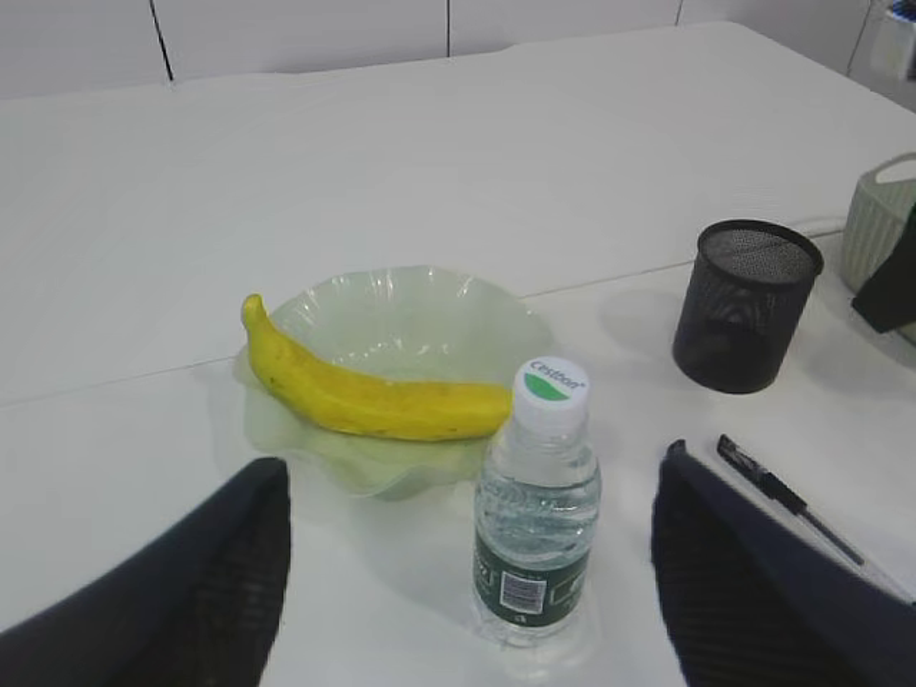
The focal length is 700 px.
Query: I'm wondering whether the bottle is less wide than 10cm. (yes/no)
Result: Yes
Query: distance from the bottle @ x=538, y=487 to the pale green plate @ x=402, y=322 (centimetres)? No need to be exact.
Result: I'd say 27cm.
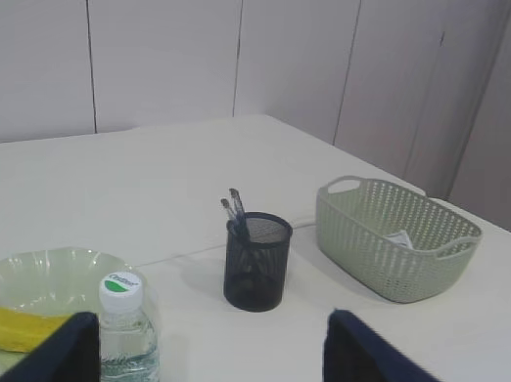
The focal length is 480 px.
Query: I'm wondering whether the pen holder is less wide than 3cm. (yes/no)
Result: No
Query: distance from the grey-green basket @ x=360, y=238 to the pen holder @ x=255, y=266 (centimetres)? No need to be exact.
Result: I'd say 17cm.
